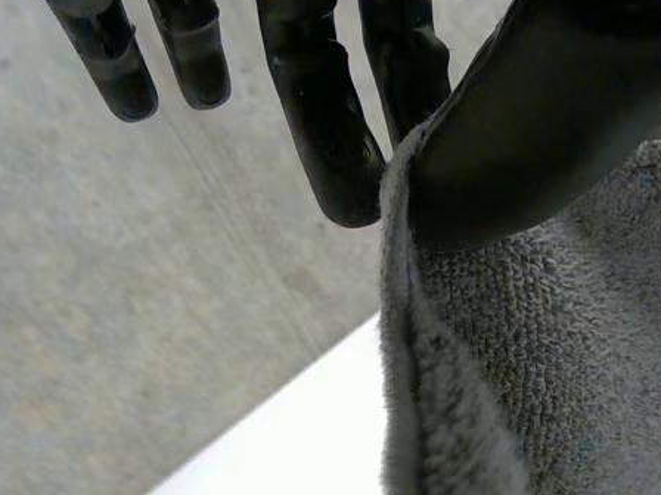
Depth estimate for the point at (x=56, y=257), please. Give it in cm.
I'd estimate 66.8 centimeters.

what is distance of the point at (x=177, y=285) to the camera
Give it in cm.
The point at (x=177, y=285) sits about 72.5 centimeters away.

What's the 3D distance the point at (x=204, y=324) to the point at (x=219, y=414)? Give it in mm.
My estimate is 116 millimeters.

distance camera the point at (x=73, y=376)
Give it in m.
0.668 meters, roughly.

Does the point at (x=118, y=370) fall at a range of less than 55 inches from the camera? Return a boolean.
true

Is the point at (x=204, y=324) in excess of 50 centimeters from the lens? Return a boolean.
true

